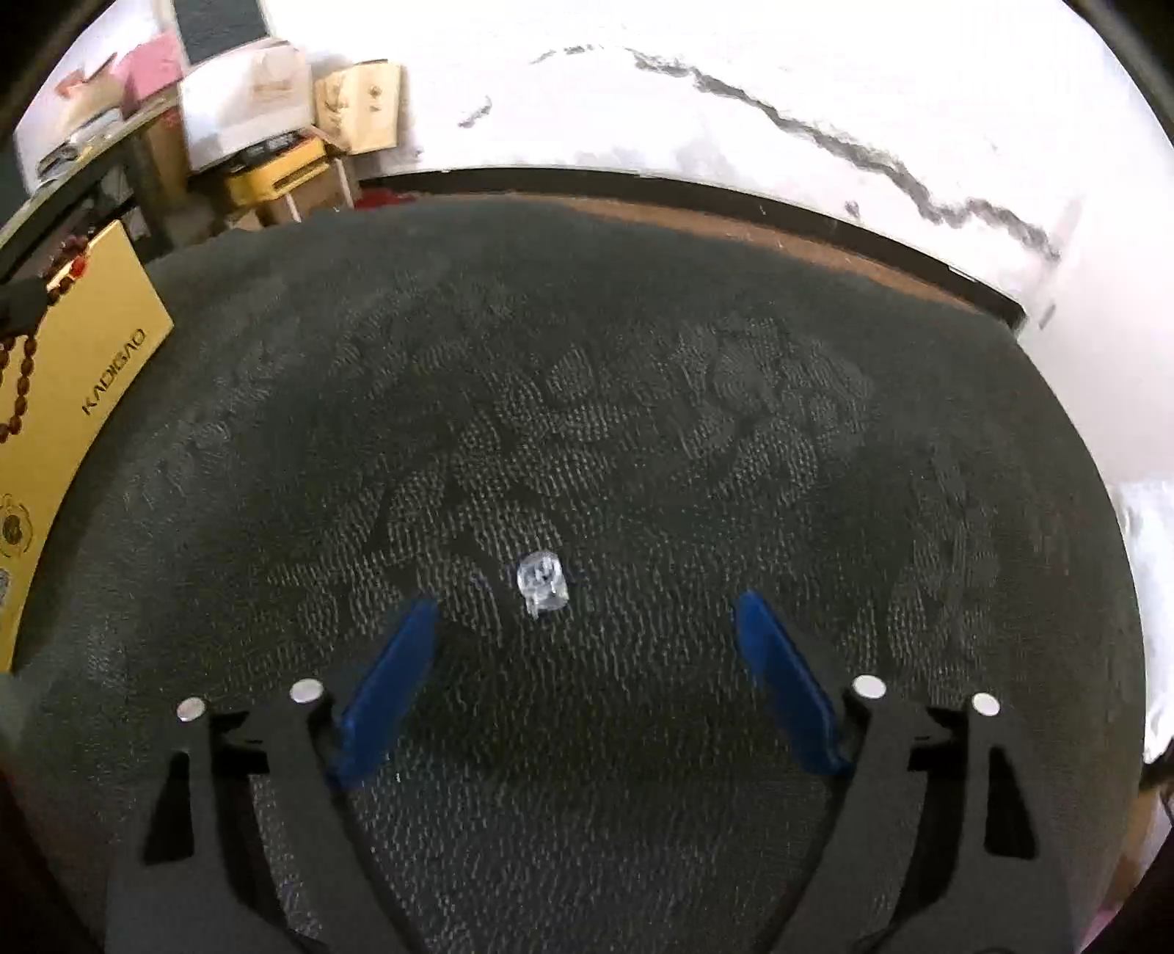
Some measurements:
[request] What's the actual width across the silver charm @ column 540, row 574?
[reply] Approximately 13 millimeters.
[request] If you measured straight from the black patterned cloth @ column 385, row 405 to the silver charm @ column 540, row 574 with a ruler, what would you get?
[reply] Approximately 90 millimeters.
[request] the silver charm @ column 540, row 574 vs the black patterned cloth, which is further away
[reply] The black patterned cloth.
